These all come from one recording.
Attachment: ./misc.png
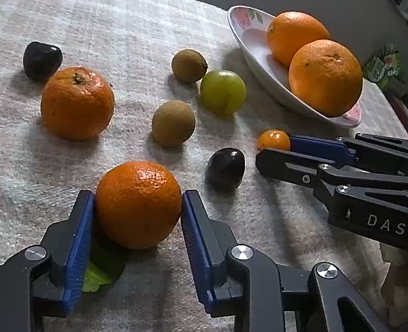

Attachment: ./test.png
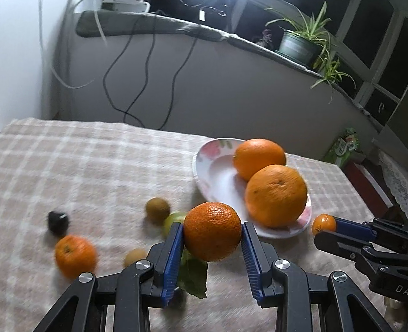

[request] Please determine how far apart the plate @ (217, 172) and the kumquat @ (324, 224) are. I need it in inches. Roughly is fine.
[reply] 6 inches.
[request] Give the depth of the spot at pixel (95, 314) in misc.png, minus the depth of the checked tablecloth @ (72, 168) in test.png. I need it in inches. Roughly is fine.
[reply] -4 inches.
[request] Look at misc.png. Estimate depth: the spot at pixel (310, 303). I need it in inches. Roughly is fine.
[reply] 3 inches.
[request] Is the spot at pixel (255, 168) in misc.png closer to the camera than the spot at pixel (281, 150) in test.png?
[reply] Yep.
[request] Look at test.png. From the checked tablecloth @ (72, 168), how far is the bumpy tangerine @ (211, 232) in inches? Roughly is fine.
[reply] 8 inches.
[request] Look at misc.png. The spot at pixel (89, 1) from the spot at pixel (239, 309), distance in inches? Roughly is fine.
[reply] 10 inches.
